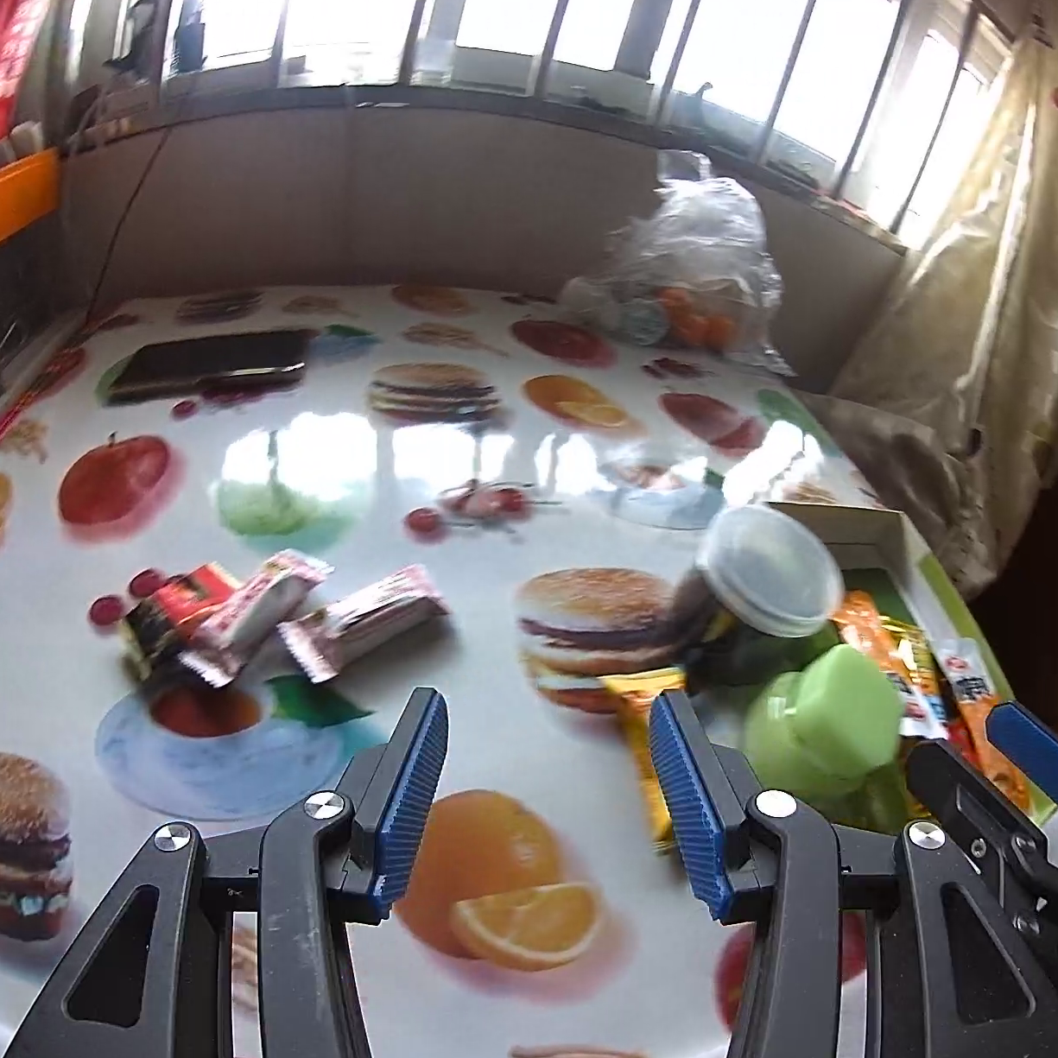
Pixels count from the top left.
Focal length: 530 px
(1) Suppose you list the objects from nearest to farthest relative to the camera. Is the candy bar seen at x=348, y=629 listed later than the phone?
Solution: no
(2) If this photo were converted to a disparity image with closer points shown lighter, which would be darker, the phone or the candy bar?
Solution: the phone
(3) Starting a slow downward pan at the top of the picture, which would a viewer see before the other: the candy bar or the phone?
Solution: the phone
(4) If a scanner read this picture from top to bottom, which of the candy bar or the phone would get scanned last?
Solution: the candy bar
